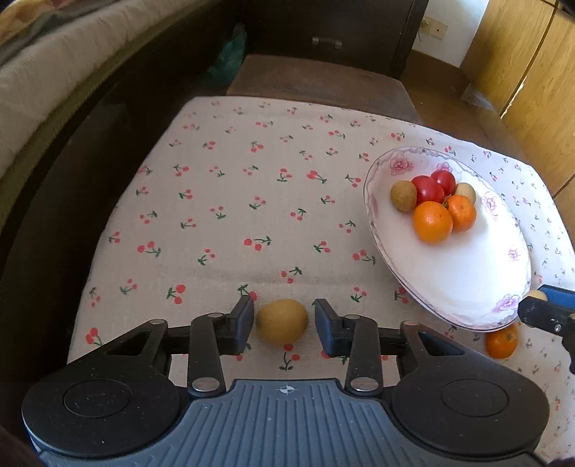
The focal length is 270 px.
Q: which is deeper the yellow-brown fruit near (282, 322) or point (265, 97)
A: point (265, 97)
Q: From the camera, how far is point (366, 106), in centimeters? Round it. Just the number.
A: 33
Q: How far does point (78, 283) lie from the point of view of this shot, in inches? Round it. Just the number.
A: 7
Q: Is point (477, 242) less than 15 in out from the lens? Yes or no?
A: yes
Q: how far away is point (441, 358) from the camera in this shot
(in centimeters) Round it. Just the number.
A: 6
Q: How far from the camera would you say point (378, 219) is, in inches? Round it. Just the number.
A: 8
